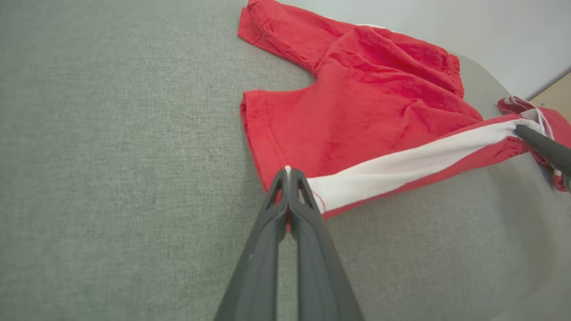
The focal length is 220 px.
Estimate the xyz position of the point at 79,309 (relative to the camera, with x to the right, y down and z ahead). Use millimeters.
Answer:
(-99, 75, 99)

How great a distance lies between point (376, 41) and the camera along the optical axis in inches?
10.28

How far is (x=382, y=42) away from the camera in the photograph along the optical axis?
10.26 inches

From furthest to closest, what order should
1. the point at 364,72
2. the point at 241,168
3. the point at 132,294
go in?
the point at 364,72
the point at 241,168
the point at 132,294

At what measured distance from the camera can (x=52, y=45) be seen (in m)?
0.16

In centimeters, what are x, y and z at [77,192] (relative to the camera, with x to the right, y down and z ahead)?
(-11.8, 2.2, 12.0)

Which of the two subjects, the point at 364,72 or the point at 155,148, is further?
the point at 364,72

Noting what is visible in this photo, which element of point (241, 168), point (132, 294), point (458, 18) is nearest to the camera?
point (132, 294)

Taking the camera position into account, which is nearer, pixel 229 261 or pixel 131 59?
pixel 229 261

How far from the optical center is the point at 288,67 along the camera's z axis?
23.3 cm

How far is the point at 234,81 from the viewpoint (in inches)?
7.72

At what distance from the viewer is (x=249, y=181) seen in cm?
15.4

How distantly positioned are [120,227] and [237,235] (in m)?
0.07

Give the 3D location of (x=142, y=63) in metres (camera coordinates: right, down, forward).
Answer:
(-0.118, -0.076, 0.178)

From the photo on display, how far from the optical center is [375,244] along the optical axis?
0.16 metres

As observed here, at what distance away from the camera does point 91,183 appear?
0.12 m

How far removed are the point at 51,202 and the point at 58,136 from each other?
1.71 inches

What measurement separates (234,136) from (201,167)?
0.04m

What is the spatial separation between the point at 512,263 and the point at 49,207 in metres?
0.38

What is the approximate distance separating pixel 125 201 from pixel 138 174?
0.02 meters

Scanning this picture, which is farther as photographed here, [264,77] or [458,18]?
[458,18]

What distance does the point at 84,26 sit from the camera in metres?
0.18

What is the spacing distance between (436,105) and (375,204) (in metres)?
0.17
